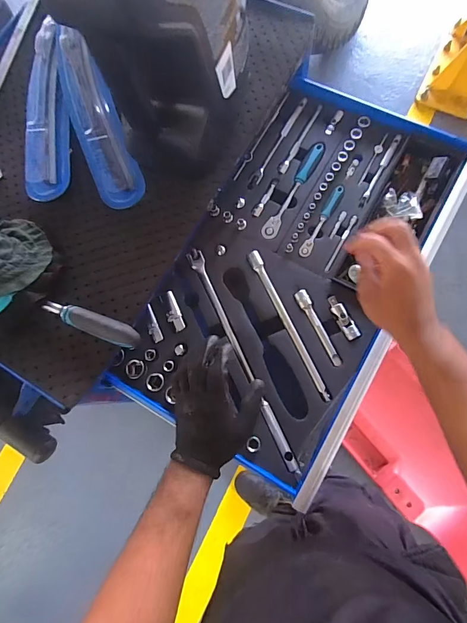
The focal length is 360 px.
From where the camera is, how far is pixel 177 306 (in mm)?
558

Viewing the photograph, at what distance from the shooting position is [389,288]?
1.322 ft

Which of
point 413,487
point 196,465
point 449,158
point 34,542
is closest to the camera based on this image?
point 196,465

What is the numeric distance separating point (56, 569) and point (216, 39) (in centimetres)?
179.1

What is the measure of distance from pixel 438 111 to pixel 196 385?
1.827 meters

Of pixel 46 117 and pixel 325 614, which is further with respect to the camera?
pixel 46 117

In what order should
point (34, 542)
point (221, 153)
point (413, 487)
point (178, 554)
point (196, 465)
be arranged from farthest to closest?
1. point (34, 542)
2. point (413, 487)
3. point (221, 153)
4. point (196, 465)
5. point (178, 554)

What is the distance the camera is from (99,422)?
1.458m

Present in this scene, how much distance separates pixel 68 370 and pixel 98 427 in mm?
1139

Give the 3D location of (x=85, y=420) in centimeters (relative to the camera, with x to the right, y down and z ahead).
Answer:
(-59.8, 44.0, 143.8)

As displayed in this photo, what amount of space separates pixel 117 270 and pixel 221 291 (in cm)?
15.8

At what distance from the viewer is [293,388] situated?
0.514m

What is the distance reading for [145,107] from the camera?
38.5 centimetres

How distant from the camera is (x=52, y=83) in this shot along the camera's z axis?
0.560m

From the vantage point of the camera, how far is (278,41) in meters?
0.556

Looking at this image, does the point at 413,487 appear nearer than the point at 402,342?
No

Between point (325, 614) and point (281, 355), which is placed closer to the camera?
point (325, 614)

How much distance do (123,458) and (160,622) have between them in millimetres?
1246

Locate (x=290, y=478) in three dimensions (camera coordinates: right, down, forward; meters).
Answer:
(0.078, 0.230, 0.490)

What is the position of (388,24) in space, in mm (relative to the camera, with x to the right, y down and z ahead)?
(794, -1474, 1828)

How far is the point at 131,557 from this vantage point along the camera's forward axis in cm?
37.6

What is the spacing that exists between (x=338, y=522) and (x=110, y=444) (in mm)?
1116

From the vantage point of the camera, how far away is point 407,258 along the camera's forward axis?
39.7 centimetres
